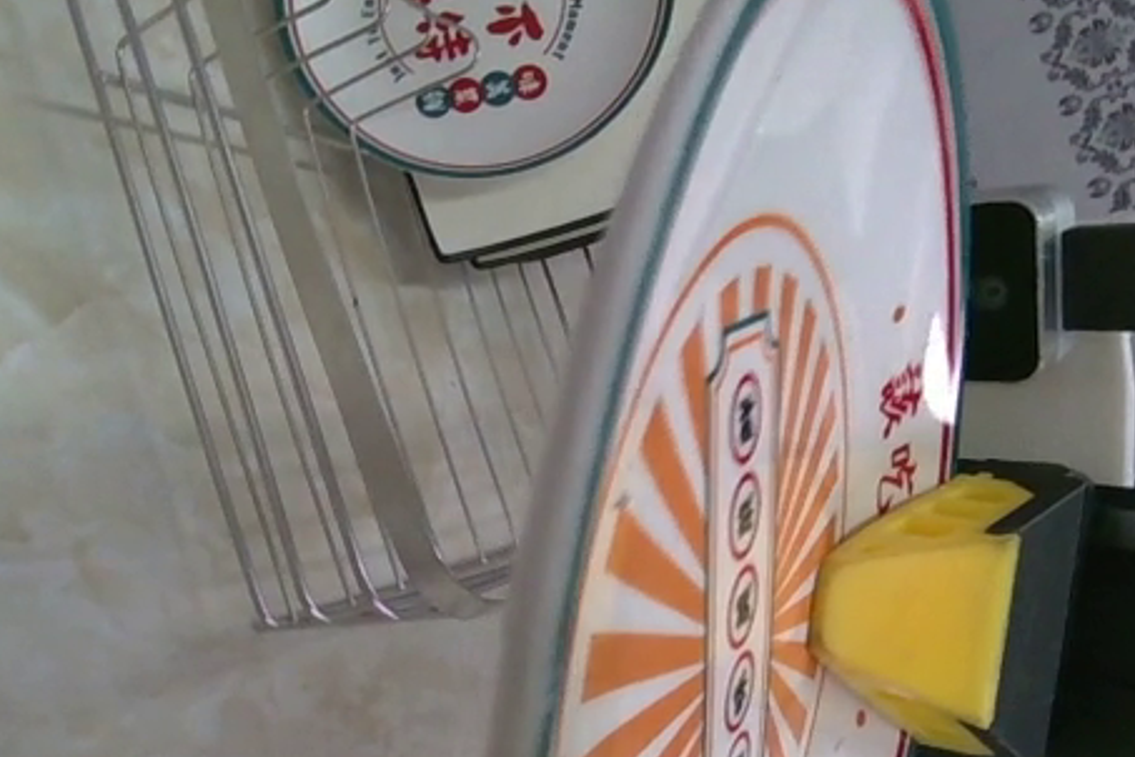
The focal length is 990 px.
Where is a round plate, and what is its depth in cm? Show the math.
Pixel: (534, 36)
Edges: (284, 37), (662, 37)
Size in pixels = 662 - 284 = 378 px
Actual size ≈ 17.0 cm
Depth = focal length · actual size / size in pixels = 990 · 17.0 / 378 = 44.5 cm
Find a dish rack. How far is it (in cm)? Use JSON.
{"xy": [367, 384], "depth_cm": 26.5}
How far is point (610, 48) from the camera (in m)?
0.44
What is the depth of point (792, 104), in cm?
10.0
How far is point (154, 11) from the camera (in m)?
0.40
